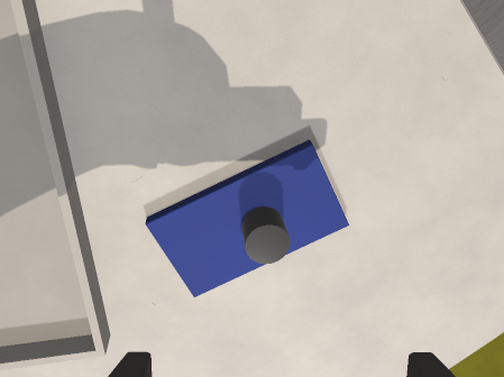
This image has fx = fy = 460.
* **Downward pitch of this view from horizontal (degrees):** 63
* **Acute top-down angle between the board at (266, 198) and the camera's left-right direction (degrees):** 25
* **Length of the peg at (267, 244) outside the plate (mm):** 22
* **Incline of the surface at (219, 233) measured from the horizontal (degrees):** 0
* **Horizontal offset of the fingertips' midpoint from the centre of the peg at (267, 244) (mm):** 41
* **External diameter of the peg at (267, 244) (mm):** 26
